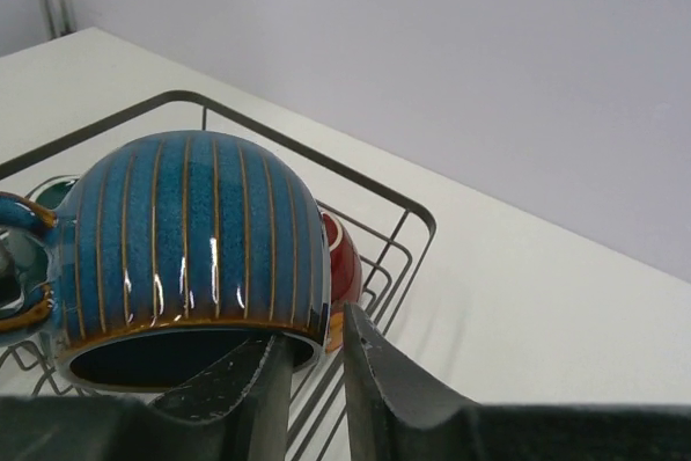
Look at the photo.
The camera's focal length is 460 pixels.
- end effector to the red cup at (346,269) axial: 4.3 in
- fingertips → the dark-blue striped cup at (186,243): 2.2 in
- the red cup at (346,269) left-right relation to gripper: right
